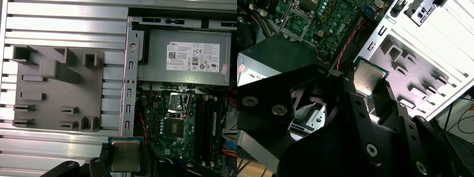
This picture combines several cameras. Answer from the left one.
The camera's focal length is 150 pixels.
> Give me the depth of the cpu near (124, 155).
Maybe 15.1 centimeters.
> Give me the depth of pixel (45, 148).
Maybe 37.4 centimeters.
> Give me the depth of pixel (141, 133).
Maybe 21.5 centimeters.
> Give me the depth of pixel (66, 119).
Maybe 37.2 centimeters.
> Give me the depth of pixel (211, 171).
Maybe 9.5 centimeters.
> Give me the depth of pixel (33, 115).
Maybe 37.4 centimeters.
